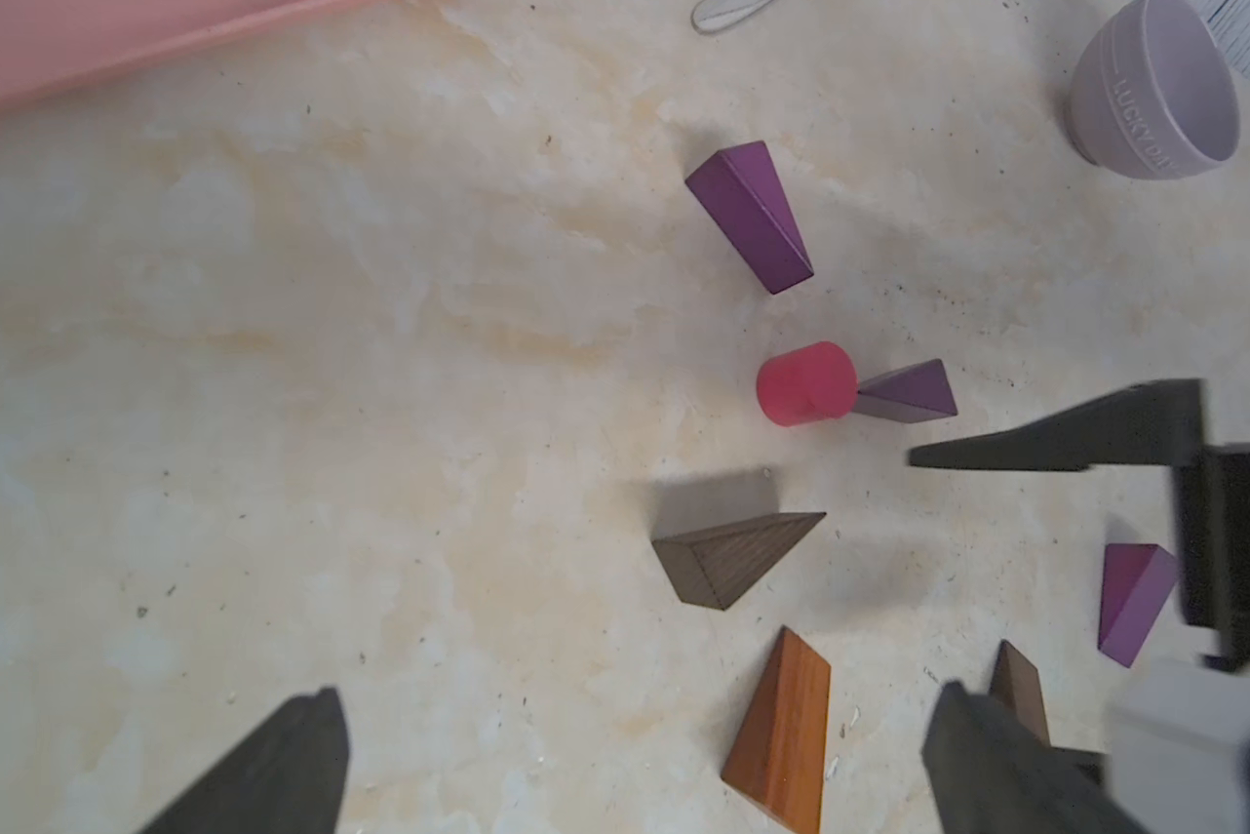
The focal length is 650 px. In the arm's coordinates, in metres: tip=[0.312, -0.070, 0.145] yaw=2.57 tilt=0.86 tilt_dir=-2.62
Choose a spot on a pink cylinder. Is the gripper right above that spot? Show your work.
Pink cylinder: at (804, 381)
Going straight down, the gripper lands at: (425, 617)
Error right in the picture: about 0.136 m
Error up in the picture: about 0.078 m
Picture right, in the arm's axes = (cos(yaw), sin(yaw)) = (cos(2.57), sin(2.57)) = (-0.841, 0.541)
Picture up, in the arm's axes = (-sin(yaw), cos(yaw)) = (-0.541, -0.841)
Move = error right * picture right + error up * picture up = 0.136 * (-0.841, 0.541) + 0.078 * (-0.541, -0.841) = (-0.157, 0.008) m
New position = tip + move = (0.312, -0.070) + (-0.157, 0.008) = (0.155, -0.062) m
Distance to move = sqrt((-0.157)^2 + 0.008^2) = 0.157 m
Lined up (within 0.02 m)? 0.157 >= 0.02, so no
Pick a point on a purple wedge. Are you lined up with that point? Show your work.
Purple wedge: at (913, 393)
Going straight down, the gripper lands at: (425, 617)
Error right in the picture: about 0.200 m
Error up in the picture: about 0.079 m
Picture right, in the arm's axes = (cos(yaw), sin(yaw)) = (cos(2.57), sin(2.57)) = (-0.841, 0.541)
Picture up, in the arm's axes = (-sin(yaw), cos(yaw)) = (-0.541, -0.841)
Move = error right * picture right + error up * picture up = 0.200 * (-0.841, 0.541) + 0.079 * (-0.541, -0.841) = (-0.211, 0.042) m
New position = tip + move = (0.312, -0.070) + (-0.211, 0.042) = (0.101, -0.028) m
Distance to move = sqrt((-0.211)^2 + 0.042^2) = 0.215 m
Lined up (within 0.02 m)? 0.215 >= 0.02, so no
